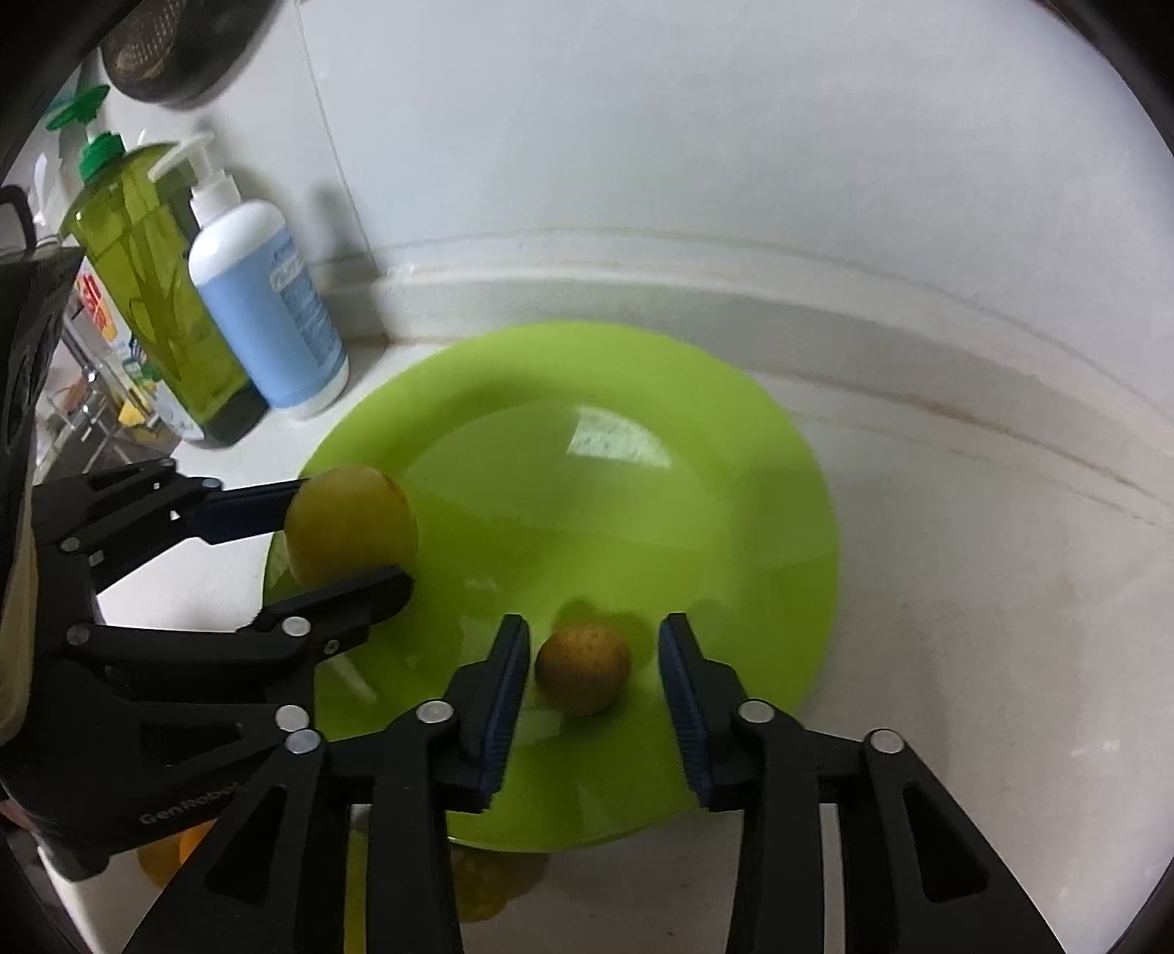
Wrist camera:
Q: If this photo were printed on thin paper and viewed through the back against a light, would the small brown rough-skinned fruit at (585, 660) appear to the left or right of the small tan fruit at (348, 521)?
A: Left
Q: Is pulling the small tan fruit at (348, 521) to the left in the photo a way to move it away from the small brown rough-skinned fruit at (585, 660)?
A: Yes
